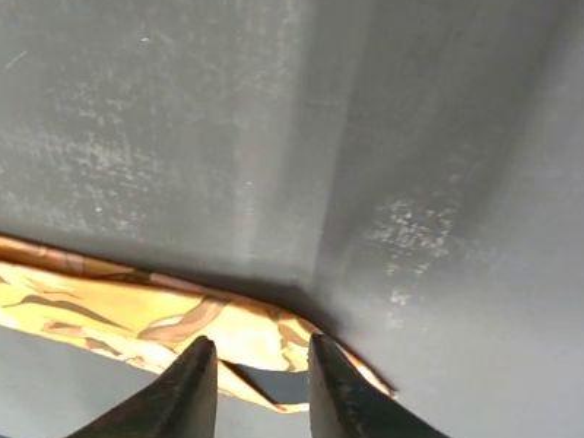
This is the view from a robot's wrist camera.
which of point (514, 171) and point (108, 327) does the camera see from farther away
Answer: Point (108, 327).
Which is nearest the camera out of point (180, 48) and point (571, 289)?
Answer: Point (180, 48).
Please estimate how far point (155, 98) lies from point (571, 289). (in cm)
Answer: 10.4 cm.
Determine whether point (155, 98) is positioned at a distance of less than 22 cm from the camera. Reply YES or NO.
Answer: YES.
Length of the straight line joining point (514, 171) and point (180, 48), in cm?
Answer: 6.9 cm.
